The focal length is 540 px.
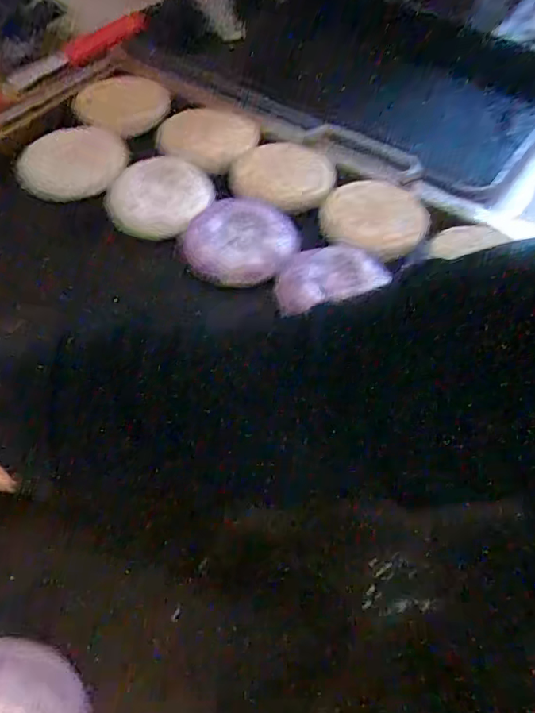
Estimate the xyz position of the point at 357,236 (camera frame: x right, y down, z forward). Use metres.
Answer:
(0.089, -0.119, 0.533)

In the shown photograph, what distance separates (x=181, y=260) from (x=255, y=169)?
0.155m

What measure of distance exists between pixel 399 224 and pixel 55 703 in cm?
47.9

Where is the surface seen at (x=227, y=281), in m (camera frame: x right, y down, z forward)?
(-0.037, -0.070, 0.501)

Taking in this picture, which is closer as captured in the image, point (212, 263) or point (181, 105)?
point (212, 263)

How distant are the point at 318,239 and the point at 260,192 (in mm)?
134

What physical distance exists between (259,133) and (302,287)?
8.25 inches

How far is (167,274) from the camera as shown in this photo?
51.4 cm

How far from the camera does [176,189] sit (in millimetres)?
561

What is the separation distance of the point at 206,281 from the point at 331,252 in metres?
0.122

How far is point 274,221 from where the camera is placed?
0.533 metres

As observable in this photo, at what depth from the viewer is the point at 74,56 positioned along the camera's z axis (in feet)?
2.334

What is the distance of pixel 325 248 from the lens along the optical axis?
51.1 centimetres

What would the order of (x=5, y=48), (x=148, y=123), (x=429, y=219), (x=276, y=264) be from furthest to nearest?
1. (x=5, y=48)
2. (x=148, y=123)
3. (x=429, y=219)
4. (x=276, y=264)

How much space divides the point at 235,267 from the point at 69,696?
349 mm

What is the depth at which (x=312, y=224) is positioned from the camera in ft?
1.761

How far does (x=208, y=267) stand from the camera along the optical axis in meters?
0.504

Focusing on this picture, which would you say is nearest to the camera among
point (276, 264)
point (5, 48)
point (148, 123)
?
point (276, 264)

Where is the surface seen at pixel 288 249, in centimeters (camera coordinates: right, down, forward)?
(2.0, -10.1, 51.1)

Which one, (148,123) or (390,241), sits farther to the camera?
(148,123)

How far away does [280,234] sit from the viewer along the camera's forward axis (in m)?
0.523

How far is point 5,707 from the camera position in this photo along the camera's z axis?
0.295 meters

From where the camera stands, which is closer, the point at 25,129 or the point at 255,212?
the point at 255,212
